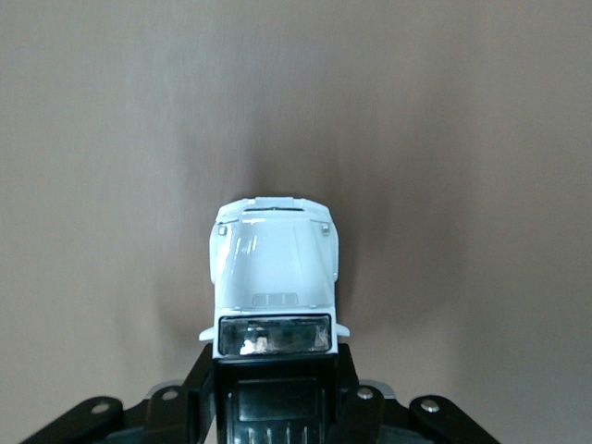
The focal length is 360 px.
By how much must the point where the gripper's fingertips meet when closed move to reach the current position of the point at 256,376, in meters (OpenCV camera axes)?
(-0.004, -0.012, -0.045)

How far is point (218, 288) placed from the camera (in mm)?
130

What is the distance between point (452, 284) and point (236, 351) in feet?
0.355

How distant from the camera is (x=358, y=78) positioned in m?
0.152

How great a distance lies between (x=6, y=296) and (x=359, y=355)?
16.3cm

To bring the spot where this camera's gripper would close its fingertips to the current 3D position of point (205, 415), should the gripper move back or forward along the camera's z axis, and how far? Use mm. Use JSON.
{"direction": "back", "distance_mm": 36}

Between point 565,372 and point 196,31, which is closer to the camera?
point 196,31

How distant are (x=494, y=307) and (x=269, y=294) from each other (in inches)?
4.64

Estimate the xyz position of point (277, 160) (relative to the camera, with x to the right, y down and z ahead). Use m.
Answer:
(-0.009, -0.028, 0.156)

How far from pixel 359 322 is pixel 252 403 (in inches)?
2.77

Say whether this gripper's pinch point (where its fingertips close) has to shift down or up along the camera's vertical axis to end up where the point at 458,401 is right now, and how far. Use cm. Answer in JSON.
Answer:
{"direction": "down", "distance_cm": 2.8}

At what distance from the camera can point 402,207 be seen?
163 mm

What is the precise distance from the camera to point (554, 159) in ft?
0.540

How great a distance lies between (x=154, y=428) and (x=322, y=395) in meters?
0.053

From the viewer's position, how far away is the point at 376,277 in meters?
0.168

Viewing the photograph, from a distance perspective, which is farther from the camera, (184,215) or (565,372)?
(565,372)

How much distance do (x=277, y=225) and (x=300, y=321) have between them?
35mm

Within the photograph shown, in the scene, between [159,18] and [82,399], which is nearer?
[159,18]

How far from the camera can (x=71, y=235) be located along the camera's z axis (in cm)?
15.5

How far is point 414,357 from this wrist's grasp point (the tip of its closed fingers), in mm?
69

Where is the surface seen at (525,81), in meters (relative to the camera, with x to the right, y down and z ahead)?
(0.101, -0.064, 0.158)

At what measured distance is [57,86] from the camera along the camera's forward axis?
14.4cm

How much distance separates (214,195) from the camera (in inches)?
6.15

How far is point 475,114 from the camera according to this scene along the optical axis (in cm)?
15.9

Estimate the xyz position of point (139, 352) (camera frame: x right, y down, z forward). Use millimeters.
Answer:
(-74, 59, 166)
